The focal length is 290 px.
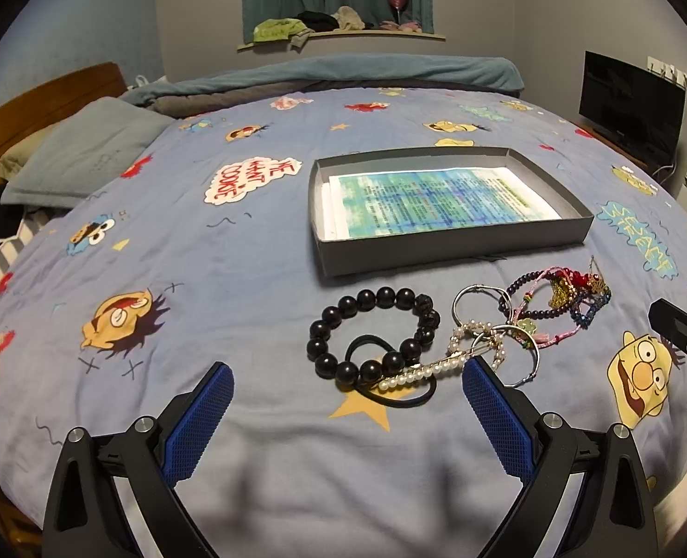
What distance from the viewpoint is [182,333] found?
0.208 metres

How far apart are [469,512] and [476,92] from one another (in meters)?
1.287

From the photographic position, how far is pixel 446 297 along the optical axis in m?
0.211

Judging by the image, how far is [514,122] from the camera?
0.588m

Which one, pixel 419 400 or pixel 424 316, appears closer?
pixel 419 400

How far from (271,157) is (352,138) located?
6.21 inches

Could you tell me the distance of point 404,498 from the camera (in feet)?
0.386

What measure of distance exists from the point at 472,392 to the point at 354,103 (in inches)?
34.37

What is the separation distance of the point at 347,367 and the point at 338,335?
0.115ft

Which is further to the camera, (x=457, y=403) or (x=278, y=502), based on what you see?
(x=457, y=403)

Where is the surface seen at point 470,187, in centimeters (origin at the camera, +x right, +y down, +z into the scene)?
(16.3, -11.8, 32.9)

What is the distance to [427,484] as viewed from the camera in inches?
4.78

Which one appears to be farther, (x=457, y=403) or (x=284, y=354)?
(x=284, y=354)

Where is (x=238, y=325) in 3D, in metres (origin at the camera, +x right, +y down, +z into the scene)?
(-0.082, 0.036, 0.211)

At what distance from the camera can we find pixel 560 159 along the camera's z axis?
0.406 m

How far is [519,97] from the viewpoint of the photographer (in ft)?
3.130

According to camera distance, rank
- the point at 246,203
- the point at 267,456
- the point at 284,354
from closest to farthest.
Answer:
1. the point at 267,456
2. the point at 284,354
3. the point at 246,203

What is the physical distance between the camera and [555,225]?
217 millimetres

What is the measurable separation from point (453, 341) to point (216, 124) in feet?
2.932

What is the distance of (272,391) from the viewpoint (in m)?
0.169

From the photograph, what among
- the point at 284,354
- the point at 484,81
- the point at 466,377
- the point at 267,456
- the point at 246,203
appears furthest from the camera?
the point at 484,81

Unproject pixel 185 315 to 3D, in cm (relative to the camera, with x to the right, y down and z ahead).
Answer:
(-13.9, 3.1, 22.4)

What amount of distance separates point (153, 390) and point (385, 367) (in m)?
0.171
